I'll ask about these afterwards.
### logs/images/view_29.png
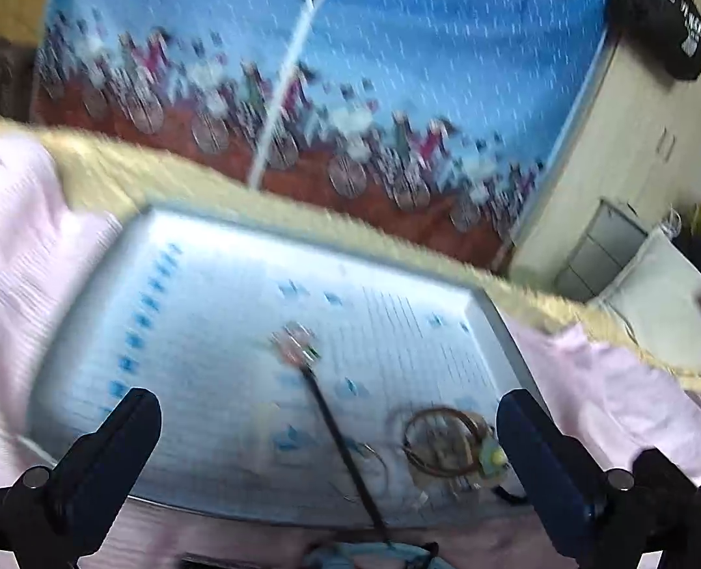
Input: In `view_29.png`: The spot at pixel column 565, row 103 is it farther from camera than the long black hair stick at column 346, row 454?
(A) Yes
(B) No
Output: (A) Yes
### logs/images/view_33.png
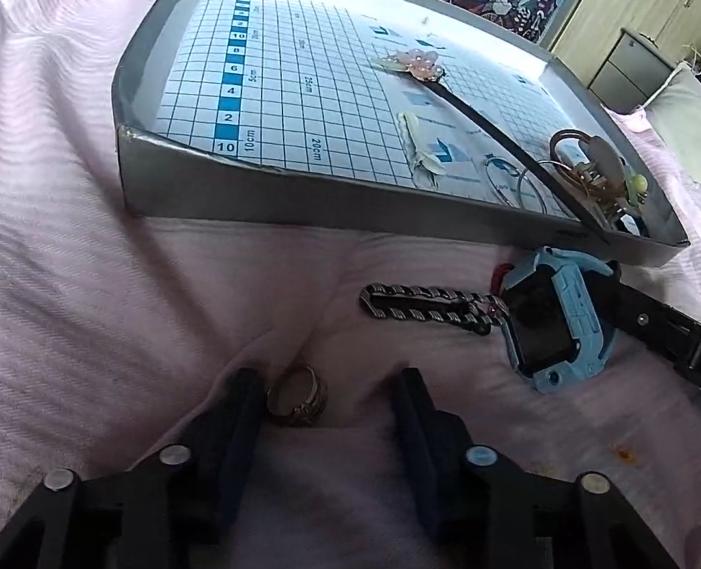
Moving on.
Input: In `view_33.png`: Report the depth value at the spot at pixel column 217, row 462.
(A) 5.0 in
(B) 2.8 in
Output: (B) 2.8 in
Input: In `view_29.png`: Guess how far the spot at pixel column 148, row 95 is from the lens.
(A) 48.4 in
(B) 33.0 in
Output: (B) 33.0 in
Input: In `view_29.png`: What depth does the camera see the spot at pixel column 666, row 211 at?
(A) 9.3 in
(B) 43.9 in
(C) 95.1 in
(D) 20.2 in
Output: (B) 43.9 in
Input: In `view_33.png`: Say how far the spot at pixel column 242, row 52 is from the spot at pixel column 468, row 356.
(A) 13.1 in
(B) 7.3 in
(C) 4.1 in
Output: (B) 7.3 in
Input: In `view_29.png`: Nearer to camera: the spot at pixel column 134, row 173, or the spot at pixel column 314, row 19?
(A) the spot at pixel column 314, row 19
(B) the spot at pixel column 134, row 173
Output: (B) the spot at pixel column 134, row 173
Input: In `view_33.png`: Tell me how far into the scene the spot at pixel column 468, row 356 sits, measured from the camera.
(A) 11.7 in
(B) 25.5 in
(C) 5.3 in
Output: (C) 5.3 in
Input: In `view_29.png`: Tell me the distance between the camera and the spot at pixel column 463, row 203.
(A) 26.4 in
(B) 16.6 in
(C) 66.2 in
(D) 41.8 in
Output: (D) 41.8 in
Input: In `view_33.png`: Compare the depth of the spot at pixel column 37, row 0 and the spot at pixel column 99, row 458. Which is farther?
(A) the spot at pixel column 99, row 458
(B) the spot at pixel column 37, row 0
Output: (B) the spot at pixel column 37, row 0
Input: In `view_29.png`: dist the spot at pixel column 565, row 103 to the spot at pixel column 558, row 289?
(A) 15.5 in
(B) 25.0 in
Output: (B) 25.0 in
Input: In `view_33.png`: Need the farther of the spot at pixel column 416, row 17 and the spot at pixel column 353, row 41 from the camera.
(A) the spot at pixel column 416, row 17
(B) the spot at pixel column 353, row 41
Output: (A) the spot at pixel column 416, row 17
